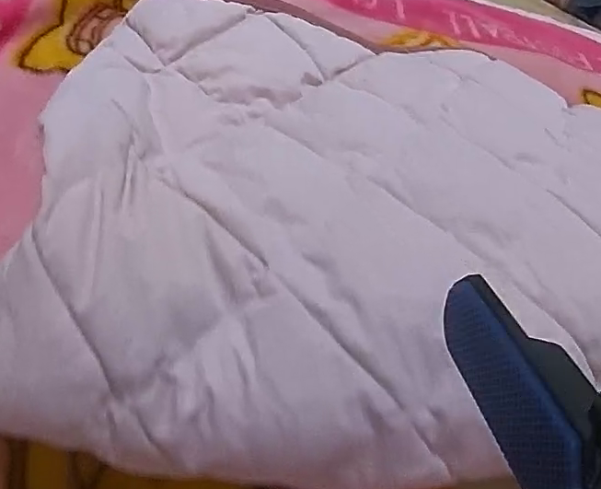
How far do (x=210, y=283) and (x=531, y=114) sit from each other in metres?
0.239

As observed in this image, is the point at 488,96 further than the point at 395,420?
Yes

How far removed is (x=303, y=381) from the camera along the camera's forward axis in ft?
0.638

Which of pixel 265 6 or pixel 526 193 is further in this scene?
pixel 265 6

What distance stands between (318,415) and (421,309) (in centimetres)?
5.7

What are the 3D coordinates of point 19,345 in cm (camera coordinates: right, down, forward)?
(-9.1, 3.7, 17.0)

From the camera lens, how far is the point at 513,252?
0.241 metres

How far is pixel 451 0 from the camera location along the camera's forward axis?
66.7 cm

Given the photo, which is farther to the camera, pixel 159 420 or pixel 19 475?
pixel 19 475

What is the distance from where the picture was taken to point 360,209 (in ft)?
0.793

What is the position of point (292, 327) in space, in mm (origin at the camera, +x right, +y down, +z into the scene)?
(-2, 30, 206)

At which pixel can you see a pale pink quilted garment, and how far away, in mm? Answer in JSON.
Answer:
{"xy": [360, 225], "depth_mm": 236}

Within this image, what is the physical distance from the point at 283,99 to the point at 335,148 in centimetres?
5.5

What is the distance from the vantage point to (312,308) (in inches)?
8.34

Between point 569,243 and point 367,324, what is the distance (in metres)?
0.119

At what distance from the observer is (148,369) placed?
7.04 inches

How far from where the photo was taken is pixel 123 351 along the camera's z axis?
0.178 m

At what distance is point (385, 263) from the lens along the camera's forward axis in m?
0.226
